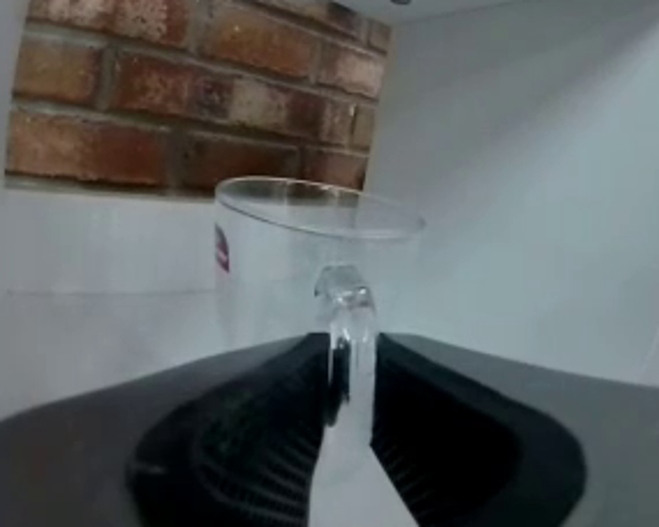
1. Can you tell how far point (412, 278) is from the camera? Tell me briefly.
Approximately 25.4 cm.
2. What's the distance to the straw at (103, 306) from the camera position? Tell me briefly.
I don't see a straw.
